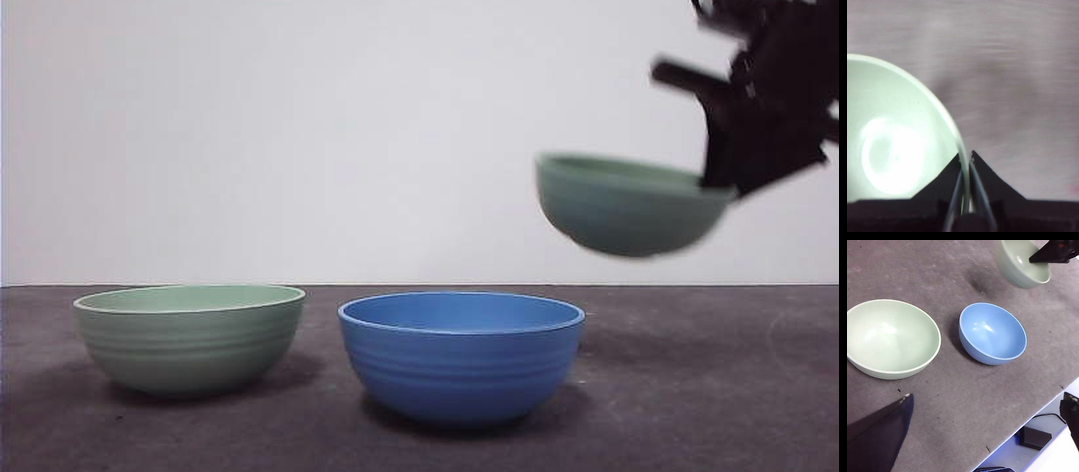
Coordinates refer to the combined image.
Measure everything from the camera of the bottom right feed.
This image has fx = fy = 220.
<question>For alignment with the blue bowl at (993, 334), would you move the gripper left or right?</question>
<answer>right</answer>
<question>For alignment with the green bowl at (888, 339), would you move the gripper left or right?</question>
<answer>left</answer>
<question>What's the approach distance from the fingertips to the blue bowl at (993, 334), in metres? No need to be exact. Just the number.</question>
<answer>0.35</answer>
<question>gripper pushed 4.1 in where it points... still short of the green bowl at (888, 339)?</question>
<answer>Yes.</answer>
